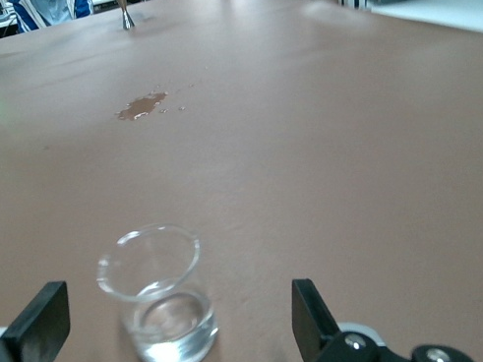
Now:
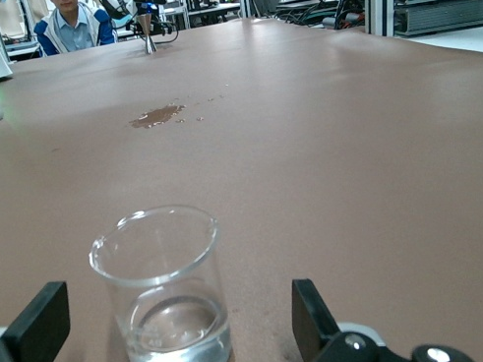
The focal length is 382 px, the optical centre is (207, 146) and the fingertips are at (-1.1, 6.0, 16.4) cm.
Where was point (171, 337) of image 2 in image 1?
[168, 328]
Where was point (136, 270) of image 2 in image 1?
[134, 280]
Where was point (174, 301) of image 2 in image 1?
[169, 298]
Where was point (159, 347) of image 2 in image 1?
[160, 338]
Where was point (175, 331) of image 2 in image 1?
[171, 321]
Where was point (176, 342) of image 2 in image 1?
[173, 332]
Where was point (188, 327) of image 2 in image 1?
[182, 317]
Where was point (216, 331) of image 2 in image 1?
[205, 318]
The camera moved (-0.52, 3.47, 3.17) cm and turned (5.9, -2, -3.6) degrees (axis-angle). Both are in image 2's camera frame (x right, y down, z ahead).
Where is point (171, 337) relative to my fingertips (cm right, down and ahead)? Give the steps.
In image 1: (168, 328)
Lens distortion: small
Corrected for the turn = (168, 328) rotated by (-5.9, 2, 3.6) degrees = (166, 376)
Parallax in y = 376 - 337 = 39 px
Pixels from centre = 376 - 146 = 230 px
Depth = (focal length * move down - pixels from centre * move ahead) / parallax = (382 * 3.47 - 230 * 3.17) / 39 = (1325.54 - 729.1) / 39 = 596.44 / 39 = 15.3 cm
Right of the camera = (x - centre x) * depth / focal length = (171 - 207) * 15.3 / 382 = -1.4 cm
Down from the camera = (y - centre y) * depth / focal length = (337 - 146) * 15.3 / 382 = 7.7 cm
From the fingertips = (right, down, depth) - fingertips = (-1.4, 7.7, 15.3) - (-1.1, 6.0, 16.4) = (-0.3, 1.7, -1.1) cm
If I closed now, would that point be between the fingertips? maybe
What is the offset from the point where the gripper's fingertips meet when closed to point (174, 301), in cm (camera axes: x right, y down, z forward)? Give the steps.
In image 1: (169, 298)
Lens distortion: small
Corrected for the turn = (169, 298) rotated by (-5.9, 2, 3.6) degrees = (170, 343)
Parallax in y = 343 - 301 = 42 px
Pixels from centre = 343 - 146 = 197 px
Depth = (focal length * move down - pixels from centre * move ahead) / parallax = (382 * 3.47 - 197 * 3.17) / 42 = (1325.54 - 624.49) / 42 = 701.05 / 42 = 16.7 cm
Right of the camera = (x - centre x) * depth / focal length = (174 - 207) * 16.7 / 382 = -1.4 cm
Down from the camera = (y - centre y) * depth / focal length = (301 - 146) * 16.7 / 382 = 6.8 cm
From the fingertips = (right, down, depth) - fingertips = (-1.4, 6.8, 16.7) - (-1.1, 6.0, 16.4) = (-0.3, 0.8, 0.3) cm
If I closed now, would that point be between the fingertips? yes
